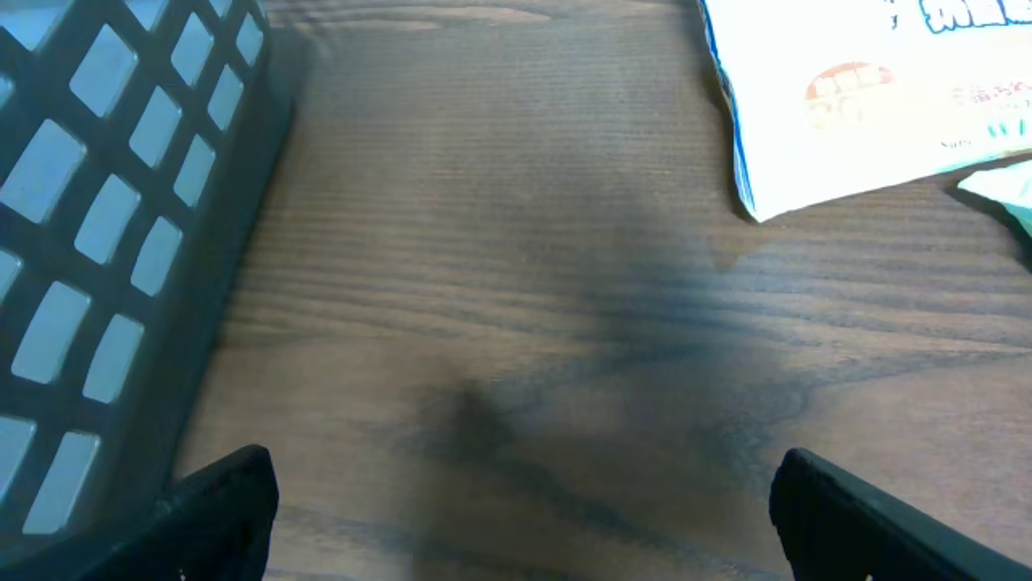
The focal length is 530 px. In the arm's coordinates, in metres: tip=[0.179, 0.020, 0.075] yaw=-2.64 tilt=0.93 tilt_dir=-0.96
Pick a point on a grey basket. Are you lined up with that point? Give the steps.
Grey basket: at (145, 105)
Where the gripper would land, going straight down: (551, 512)
Offset right in the picture ≈ -0.118 m
Offset up in the picture ≈ 0.110 m
Picture right, in the arm's axes = (cos(yaw), sin(yaw)) = (cos(-2.64), sin(-2.64)) = (-0.877, -0.481)
Picture up, in the arm's axes = (-sin(yaw), cos(yaw)) = (0.481, -0.877)
Move = offset right · picture right + offset up · picture up = -0.118 · (-0.877, -0.481) + 0.110 · (0.481, -0.877) = (0.156, -0.040) m
Target = tip + move = (0.179, 0.020) + (0.156, -0.040) = (0.335, -0.020) m
Length of the move = √(0.156² + (-0.040)²) = 0.161 m
Lined up (within 0.02 m)? 0.161 ≥ 0.02, so no
